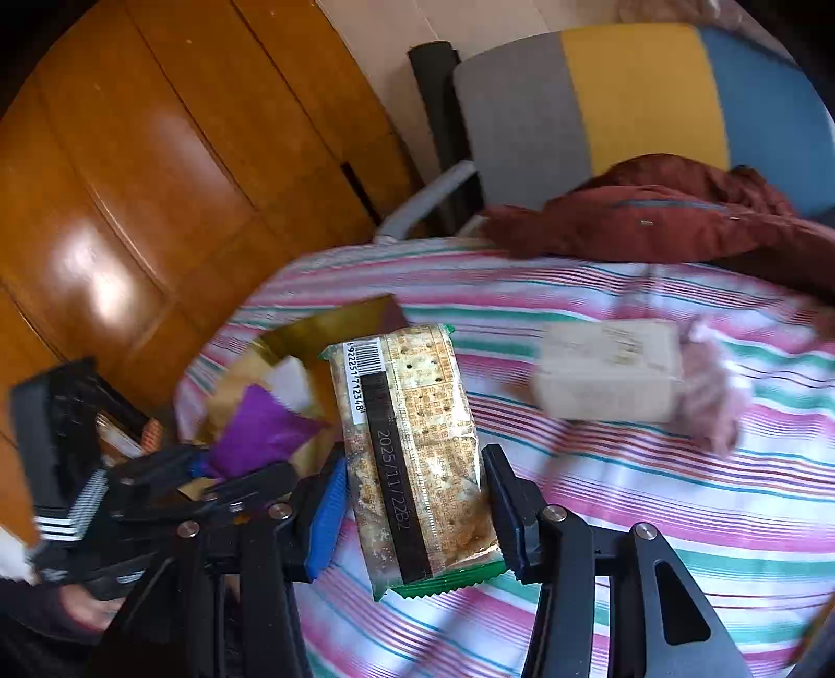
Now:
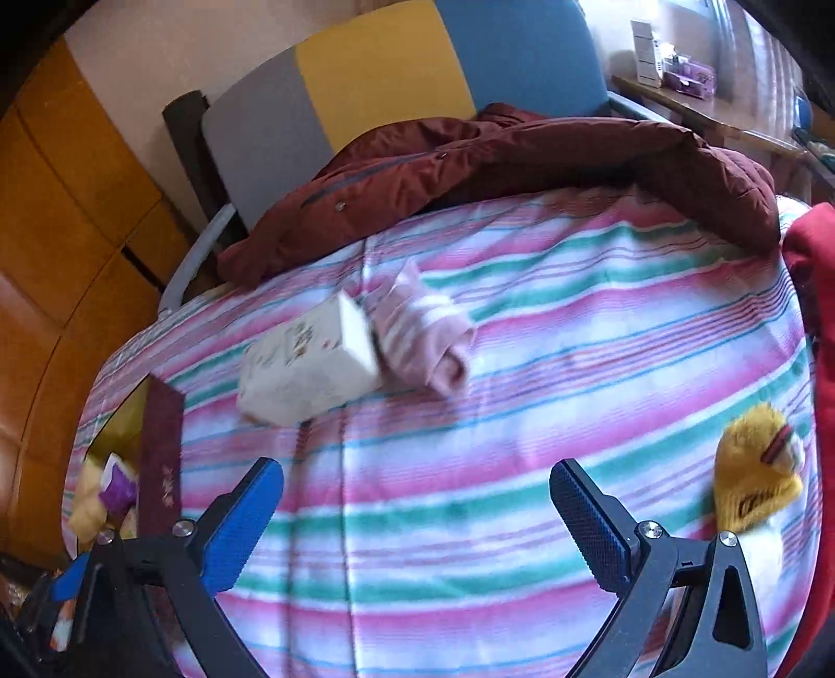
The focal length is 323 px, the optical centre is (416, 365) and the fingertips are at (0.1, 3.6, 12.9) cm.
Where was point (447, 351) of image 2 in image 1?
[733, 418]
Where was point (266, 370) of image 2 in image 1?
[577, 360]
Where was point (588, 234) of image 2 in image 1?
[825, 356]
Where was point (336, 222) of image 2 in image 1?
[635, 237]
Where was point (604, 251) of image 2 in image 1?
[832, 378]
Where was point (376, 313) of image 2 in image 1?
[683, 353]
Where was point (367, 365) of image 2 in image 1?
[671, 400]
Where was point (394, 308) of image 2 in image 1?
[702, 357]
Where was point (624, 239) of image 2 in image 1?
out of view
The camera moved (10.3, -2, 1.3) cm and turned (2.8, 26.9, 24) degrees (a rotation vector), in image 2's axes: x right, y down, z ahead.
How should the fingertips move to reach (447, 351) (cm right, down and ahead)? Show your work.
Same point in image 1: (733, 418)
Lens distortion: too large to triangulate
Depth by eye ≈ 18.8 cm
Right of the camera = (x − centre x) × depth ÷ focal length = (447 − 416) × 18.8 ÷ 323 = 1.8 cm
Down from the camera = (y − centre y) × depth ÷ focal length = (351 − 365) × 18.8 ÷ 323 = -0.8 cm
Offset = (right, down, depth) − fingertips = (1.8, -0.8, 18.8) − (0.1, 3.6, 12.9) = (1.7, -4.4, 5.9) cm
Between the fingers? no
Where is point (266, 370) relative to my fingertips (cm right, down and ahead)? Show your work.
Same point in image 1: (577, 360)
Lens distortion: too large to triangulate
Depth by eye ≈ 20.1 cm
Right of the camera ≈ -10.1 cm
Down from the camera ≈ 0.3 cm
Offset = (right, down, depth) − fingertips = (-10.1, 0.3, 20.1) − (0.1, 3.6, 12.9) = (-10.2, -3.3, 7.2) cm
Between the fingers? no
